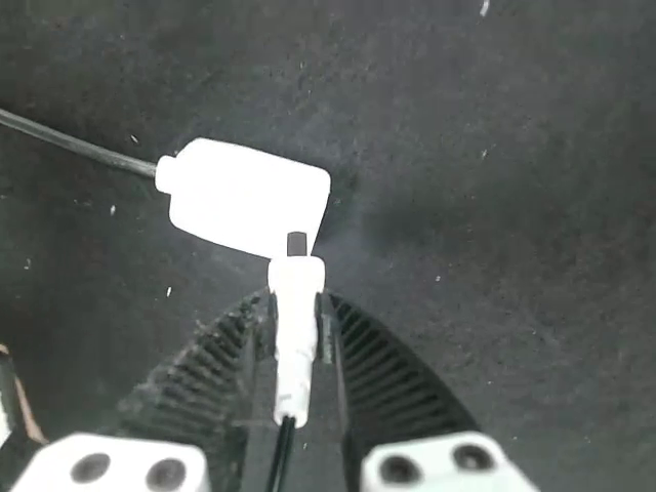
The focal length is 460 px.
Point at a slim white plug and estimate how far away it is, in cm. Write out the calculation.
Pixel: (295, 327)
Endpoints: (296, 256), (296, 425)
Apparent span = 425 − 256 = 169 px
Real span ≈ 4.4 cm
Depth = focal length × real span ÷ apparent span = 460 × 4.4 ÷ 169 = 12.0 cm
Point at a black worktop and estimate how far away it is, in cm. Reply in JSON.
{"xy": [491, 123], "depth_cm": 15.1}
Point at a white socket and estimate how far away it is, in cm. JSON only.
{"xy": [244, 196], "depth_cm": 14.8}
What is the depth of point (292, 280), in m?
0.13
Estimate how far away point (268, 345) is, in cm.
11.8
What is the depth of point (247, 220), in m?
0.15
